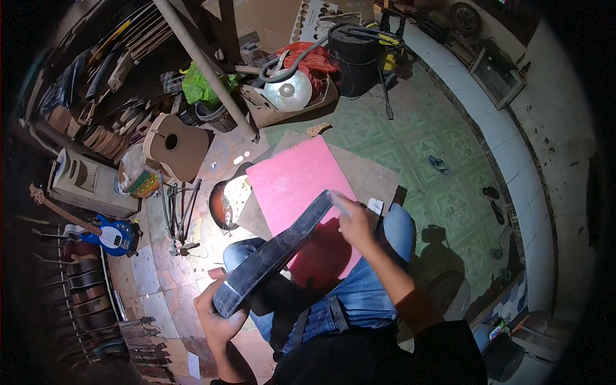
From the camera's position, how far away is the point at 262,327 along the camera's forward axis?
1.630ft

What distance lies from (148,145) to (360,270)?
1.168m

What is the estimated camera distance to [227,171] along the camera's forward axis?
1240 millimetres

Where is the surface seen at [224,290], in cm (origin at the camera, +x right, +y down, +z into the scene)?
(-11.1, 13.0, 25.0)

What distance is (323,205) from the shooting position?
1.438ft

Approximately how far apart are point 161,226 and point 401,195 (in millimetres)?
1693

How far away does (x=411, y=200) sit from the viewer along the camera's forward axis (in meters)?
1.053

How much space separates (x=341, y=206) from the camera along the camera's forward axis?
1.471ft

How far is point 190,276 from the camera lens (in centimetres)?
110.9

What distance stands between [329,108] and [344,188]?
0.784 m

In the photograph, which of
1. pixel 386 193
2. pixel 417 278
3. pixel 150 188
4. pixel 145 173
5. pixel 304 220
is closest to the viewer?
pixel 304 220

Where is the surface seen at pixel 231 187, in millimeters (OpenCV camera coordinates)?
(-425, -84, 1155)

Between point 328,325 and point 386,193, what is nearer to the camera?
point 328,325

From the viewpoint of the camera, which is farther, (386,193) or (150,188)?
(150,188)

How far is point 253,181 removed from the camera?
749mm

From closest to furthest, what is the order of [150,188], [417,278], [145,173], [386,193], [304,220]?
[304,220] → [386,193] → [417,278] → [145,173] → [150,188]

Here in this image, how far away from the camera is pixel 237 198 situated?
113.2 cm

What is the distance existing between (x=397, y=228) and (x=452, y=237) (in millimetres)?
815

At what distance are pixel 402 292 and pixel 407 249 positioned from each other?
21.3cm

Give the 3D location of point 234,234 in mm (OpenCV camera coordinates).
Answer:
(-399, 201, 1134)

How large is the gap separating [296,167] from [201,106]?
95.3 centimetres

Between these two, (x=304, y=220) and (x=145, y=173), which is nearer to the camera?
(x=304, y=220)

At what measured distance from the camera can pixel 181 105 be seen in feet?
3.657
